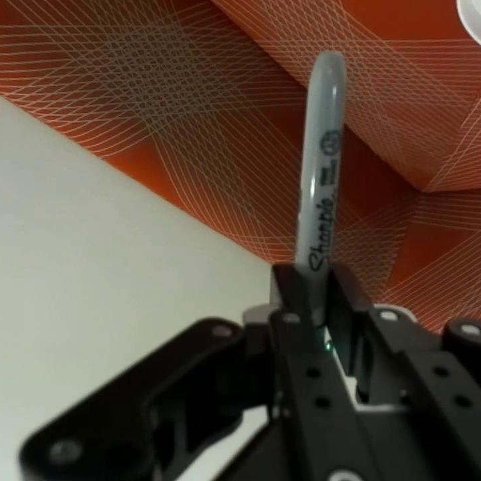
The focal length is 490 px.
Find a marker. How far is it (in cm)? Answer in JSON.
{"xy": [327, 82], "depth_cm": 14.7}
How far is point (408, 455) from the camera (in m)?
0.085
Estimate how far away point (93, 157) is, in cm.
94.3
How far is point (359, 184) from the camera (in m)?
1.113
